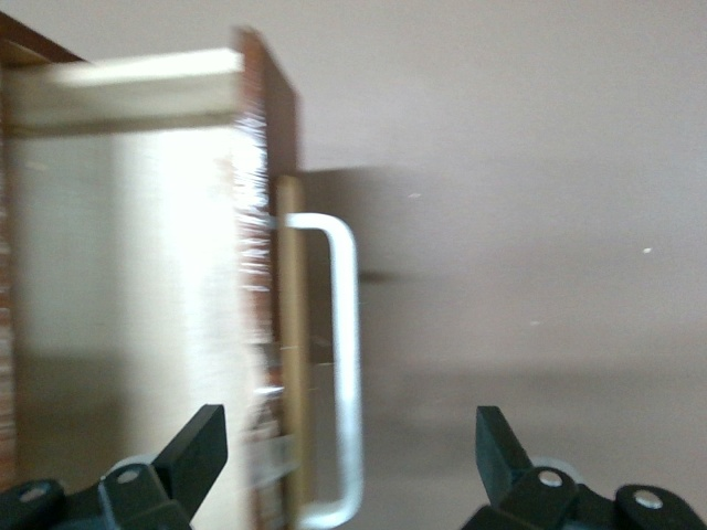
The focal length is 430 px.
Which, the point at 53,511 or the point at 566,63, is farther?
the point at 566,63

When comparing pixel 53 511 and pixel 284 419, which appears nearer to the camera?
pixel 53 511

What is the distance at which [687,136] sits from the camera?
1.073 feet

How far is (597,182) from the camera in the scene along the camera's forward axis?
338mm

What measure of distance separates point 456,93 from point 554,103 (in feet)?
0.255

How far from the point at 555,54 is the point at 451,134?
10.2 centimetres

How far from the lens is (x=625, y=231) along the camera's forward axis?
1.100ft

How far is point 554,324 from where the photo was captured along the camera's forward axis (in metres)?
0.346

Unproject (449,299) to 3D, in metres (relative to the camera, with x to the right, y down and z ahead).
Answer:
(0.077, 0.025, 0.359)

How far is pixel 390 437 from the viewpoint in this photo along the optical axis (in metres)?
0.370

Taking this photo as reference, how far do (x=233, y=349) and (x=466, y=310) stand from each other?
195 millimetres

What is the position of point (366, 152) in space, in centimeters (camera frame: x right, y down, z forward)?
(0.8, -10.0, 36.7)

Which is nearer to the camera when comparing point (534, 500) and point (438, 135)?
point (534, 500)

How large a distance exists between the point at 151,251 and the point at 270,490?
15.0 centimetres

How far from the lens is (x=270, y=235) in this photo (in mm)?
194

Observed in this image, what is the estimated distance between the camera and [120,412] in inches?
9.61

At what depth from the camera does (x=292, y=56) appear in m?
0.377
